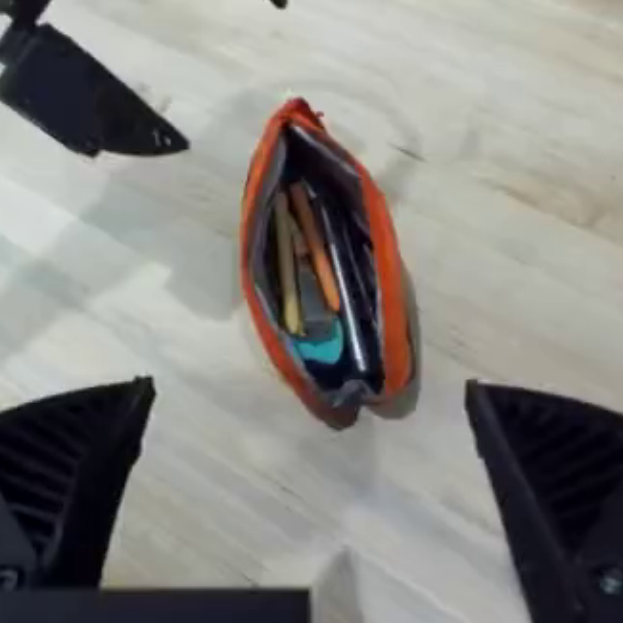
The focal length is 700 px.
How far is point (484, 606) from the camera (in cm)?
43.2
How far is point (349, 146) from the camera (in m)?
0.571
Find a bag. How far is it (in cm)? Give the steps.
Location: (321, 248)
Edge pixels: (283, 106), (354, 416)
Span in the image = √((354 − 283)² + (416 − 106)²) = 318 px
Real span ≈ 21.6 cm
Distance = focal length × real span / span in the image = 700 × 21.6 / 318 = 47.5 cm
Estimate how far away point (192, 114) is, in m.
0.606
